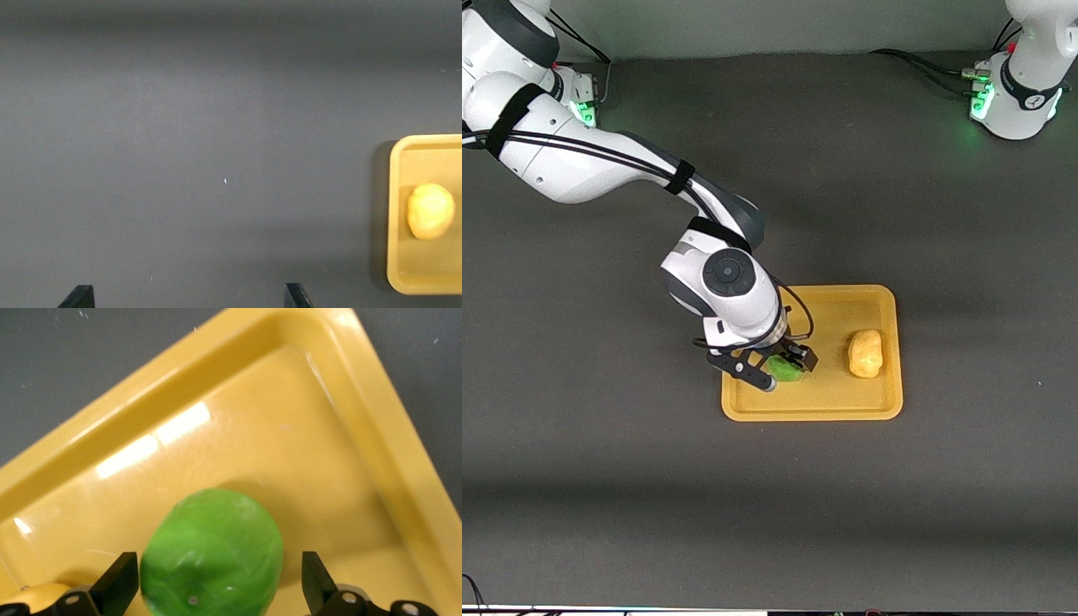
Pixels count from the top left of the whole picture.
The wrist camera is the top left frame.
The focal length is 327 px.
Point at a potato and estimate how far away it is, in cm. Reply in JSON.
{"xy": [430, 211], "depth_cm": 50.6}
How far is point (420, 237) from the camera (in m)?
0.529
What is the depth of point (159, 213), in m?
0.565
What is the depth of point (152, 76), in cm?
54.5
